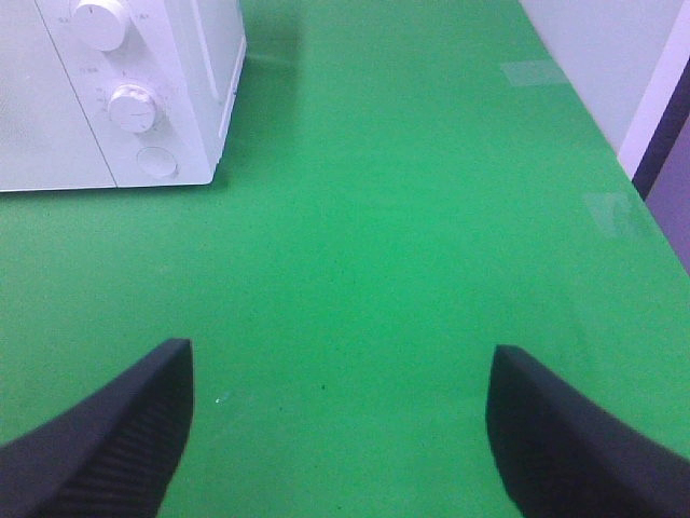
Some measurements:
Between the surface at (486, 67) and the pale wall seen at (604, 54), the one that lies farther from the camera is the surface at (486, 67).
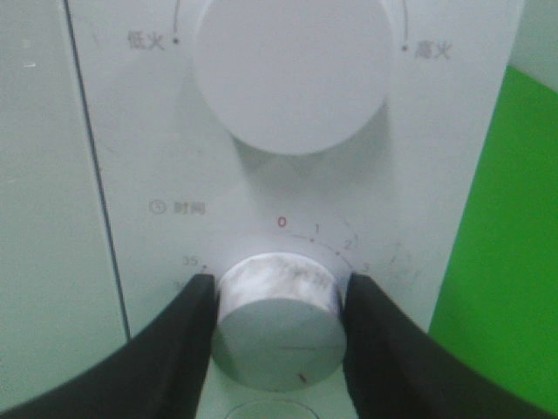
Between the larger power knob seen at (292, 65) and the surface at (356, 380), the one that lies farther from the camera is the surface at (356, 380).
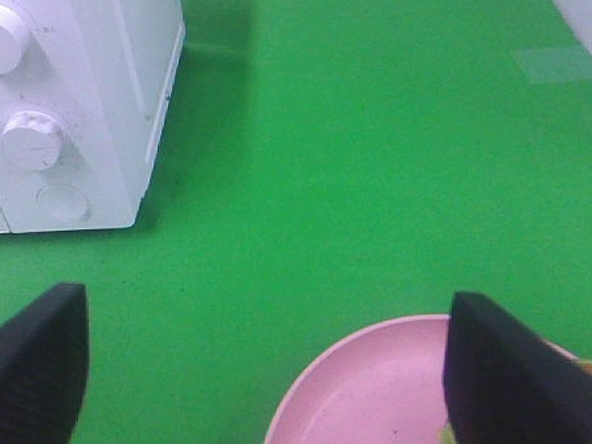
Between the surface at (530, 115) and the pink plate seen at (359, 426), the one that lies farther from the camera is the surface at (530, 115).
